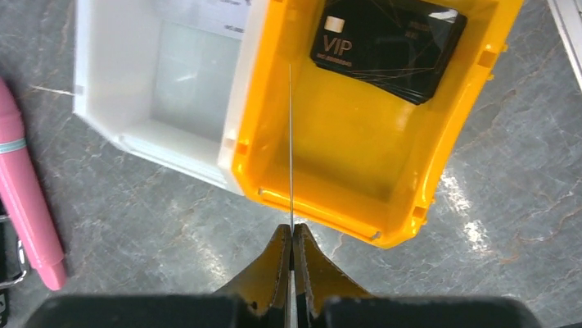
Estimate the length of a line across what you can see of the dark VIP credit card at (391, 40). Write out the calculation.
Real size: about 8.8 cm
Edge pixels: (324, 14), (447, 62)
Size in the image = sqrt((447 - 324)^2 + (62 - 14)^2) = 132 px
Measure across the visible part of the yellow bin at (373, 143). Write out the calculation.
Real size: about 11.7 cm
Edge pixels: (259, 48), (463, 123)
Size in the image = sqrt((463 - 259)^2 + (123 - 48)^2) = 217 px
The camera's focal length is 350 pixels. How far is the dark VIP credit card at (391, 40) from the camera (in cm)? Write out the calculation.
Depth = focal length * real size / size in the image = 350 * 8.8 / 132 = 23.3 cm
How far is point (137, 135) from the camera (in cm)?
28.1
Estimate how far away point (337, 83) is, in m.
0.27
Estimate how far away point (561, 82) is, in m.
0.23
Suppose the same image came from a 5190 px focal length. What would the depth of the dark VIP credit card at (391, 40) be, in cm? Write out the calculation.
Depth = focal length * real size / size in the image = 5190 * 8.8 / 132 = 346.0 cm
